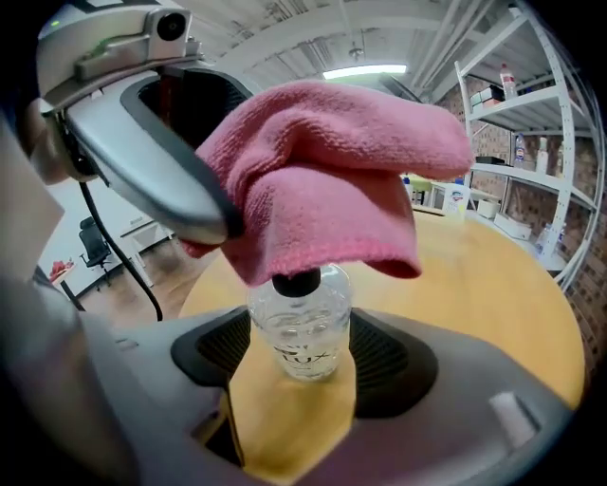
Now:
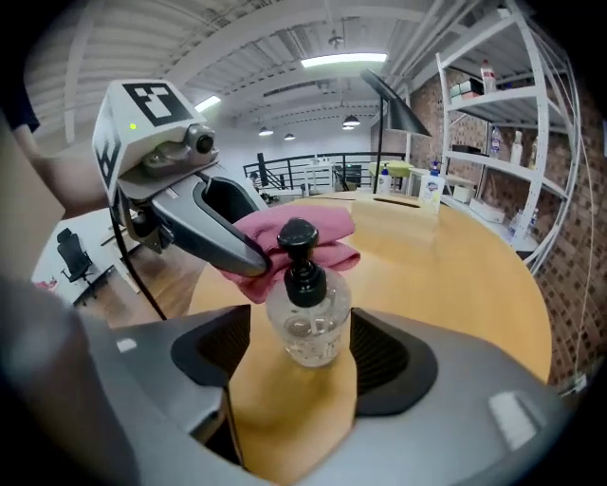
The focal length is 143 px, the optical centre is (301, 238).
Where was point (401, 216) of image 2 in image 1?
[424, 225]
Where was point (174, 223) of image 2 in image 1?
moved
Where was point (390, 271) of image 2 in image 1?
[410, 286]
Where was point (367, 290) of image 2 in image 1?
[382, 307]
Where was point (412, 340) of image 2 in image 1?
on the gripper
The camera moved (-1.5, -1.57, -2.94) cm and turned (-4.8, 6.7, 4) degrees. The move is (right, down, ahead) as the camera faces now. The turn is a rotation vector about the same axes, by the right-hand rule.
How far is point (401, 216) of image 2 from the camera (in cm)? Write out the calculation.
Match in image 1: (424, 225)
Lens distortion: too large to triangulate
Estimated depth ~ 31.2 cm
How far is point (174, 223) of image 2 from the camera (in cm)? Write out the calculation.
Match in image 1: it moved, so can't triangulate
Estimated depth ~ 7.7 cm
